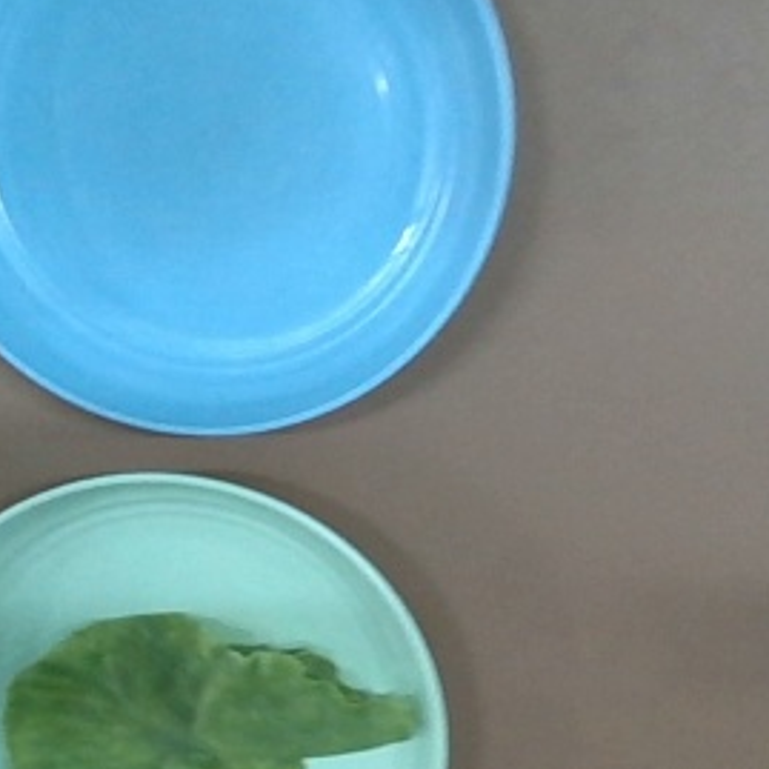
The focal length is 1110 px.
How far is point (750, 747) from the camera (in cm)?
41.9
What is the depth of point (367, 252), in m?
0.38
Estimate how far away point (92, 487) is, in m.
0.37
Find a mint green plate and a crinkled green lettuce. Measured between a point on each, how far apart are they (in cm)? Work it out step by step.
Mint green plate: pixel (110, 544), depth ≈ 39.4 cm
Crinkled green lettuce: pixel (167, 736), depth ≈ 39.9 cm
Gap in the image plane ≈ 7.2 cm
Depth gap = 39.9 − 39.4 = 0.5 cm
Total distance = √(gap in the image plane² + depth gap²) = √(7.2² + 0.5²) = 7.2 cm
